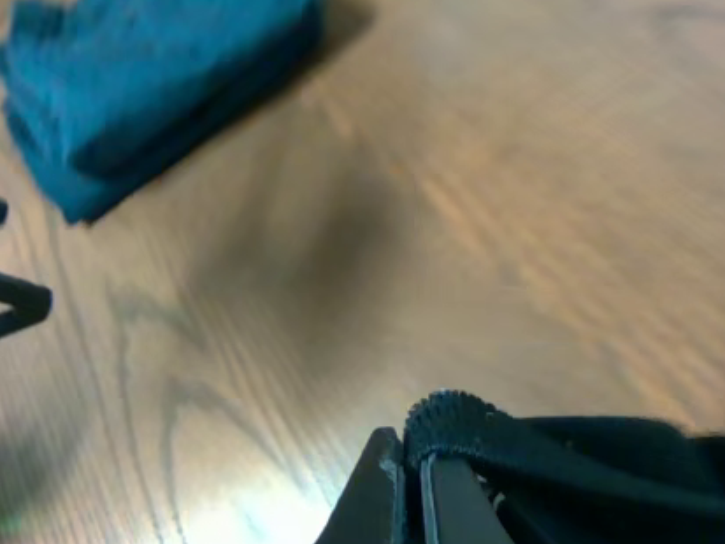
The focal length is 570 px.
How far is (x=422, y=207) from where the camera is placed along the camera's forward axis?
0.409m

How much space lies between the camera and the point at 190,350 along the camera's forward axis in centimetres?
41.4

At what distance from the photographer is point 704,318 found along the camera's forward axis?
0.314 m

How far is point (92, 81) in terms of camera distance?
1.492 feet

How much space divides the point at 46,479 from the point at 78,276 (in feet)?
0.523

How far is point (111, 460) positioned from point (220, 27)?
0.328 m

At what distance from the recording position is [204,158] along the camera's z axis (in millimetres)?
501

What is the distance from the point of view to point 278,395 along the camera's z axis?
0.377 meters

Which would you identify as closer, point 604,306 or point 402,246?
point 604,306

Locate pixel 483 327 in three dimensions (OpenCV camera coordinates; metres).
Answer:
(0.077, 0.035, 0.355)

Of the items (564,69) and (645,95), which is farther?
(564,69)

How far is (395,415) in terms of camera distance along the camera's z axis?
347 mm

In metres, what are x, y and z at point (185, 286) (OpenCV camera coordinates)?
(-0.132, 0.011, 0.443)

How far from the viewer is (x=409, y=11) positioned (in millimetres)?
511

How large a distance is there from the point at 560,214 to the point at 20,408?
1.349ft

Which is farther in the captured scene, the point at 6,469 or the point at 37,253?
the point at 37,253

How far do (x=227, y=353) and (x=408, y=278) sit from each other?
0.136 metres

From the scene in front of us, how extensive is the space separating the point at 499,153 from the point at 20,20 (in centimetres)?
44.0

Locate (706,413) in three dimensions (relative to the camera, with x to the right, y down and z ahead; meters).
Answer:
(0.186, 0.076, 0.293)

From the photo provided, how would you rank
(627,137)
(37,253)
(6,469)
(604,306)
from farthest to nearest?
1. (37,253)
2. (6,469)
3. (627,137)
4. (604,306)

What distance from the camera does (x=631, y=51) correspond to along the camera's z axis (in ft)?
1.363

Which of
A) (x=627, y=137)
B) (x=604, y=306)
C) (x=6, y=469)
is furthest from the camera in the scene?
(x=6, y=469)

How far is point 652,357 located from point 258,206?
0.994 ft
